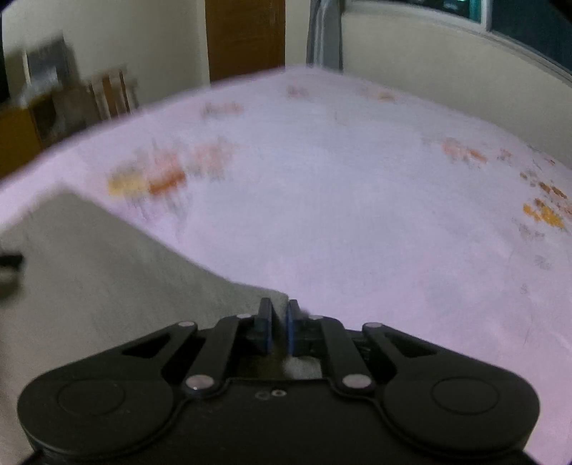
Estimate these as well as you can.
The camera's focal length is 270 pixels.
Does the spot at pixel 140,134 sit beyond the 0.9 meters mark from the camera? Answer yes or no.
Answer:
no
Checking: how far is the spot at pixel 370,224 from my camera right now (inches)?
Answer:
Measured from the camera, the spot at pixel 370,224 is 9.8 inches away.
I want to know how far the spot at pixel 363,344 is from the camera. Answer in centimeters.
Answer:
The depth of the spot at pixel 363,344 is 8.3 centimeters.
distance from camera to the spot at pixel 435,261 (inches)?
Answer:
The camera is separated from the spot at pixel 435,261 by 8.4 inches.
